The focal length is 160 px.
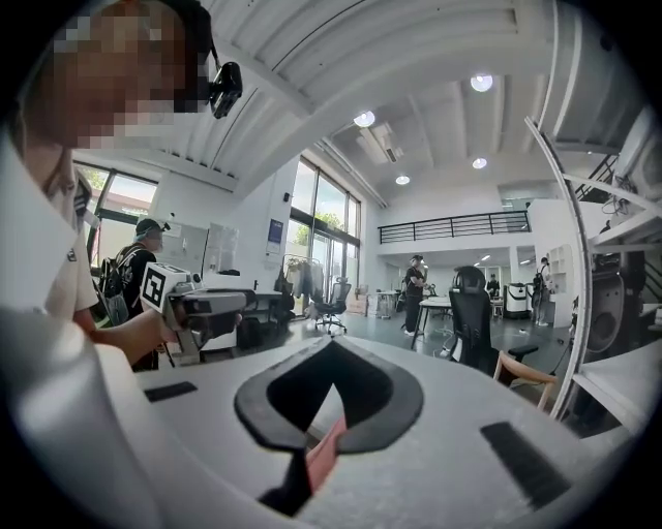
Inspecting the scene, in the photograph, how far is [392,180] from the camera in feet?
20.392

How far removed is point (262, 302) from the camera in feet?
8.808

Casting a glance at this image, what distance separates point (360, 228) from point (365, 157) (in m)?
2.703

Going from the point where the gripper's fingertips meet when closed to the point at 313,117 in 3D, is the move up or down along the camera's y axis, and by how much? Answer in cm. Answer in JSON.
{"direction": "up", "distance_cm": 127.2}

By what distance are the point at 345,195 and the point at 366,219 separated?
126.4cm

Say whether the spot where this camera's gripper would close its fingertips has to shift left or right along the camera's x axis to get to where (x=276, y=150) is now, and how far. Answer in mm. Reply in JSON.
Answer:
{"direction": "left", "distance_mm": 615}

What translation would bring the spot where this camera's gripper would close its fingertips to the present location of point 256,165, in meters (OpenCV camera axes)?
(-1.005, -1.271, 1.607)

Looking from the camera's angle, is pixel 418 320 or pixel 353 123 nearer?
pixel 418 320

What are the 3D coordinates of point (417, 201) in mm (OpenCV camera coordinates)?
(3519, -2441, 5903)

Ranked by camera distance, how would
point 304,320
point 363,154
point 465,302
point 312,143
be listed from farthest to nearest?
point 363,154 → point 304,320 → point 312,143 → point 465,302

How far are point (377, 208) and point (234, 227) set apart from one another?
239.28 inches

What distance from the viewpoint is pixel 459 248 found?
476.2 cm

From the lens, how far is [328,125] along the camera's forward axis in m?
1.129

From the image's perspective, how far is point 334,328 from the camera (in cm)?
329.5

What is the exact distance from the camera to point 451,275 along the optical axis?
227.04 inches

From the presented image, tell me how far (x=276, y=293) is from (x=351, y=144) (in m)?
4.848

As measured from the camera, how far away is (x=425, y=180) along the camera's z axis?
5687 millimetres

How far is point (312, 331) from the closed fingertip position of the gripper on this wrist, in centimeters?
333.3

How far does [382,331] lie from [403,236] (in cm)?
433.8

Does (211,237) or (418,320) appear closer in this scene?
(211,237)

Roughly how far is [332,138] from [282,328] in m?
5.248

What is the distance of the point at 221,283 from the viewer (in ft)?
5.858

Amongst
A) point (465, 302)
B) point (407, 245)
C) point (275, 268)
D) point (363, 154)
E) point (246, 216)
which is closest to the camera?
point (465, 302)

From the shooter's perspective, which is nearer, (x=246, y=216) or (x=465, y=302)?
(x=465, y=302)

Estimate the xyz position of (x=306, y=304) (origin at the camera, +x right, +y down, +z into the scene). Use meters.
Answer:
(-0.721, 1.178, 3.963)

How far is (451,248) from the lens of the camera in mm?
4955

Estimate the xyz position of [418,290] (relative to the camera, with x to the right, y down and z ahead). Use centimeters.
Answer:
(181.2, 67.4, 307.4)
